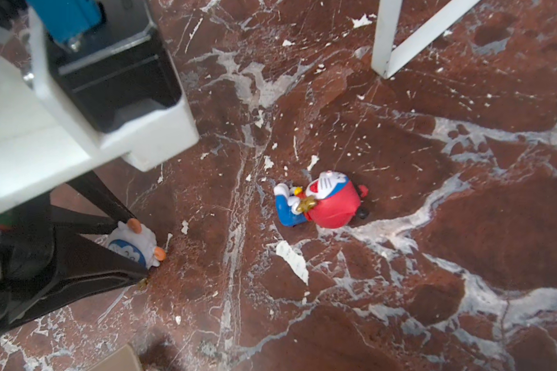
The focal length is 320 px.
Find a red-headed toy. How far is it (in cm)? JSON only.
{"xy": [327, 203], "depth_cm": 16.5}
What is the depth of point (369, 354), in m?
0.165
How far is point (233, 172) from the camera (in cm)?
21.6
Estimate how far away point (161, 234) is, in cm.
22.0
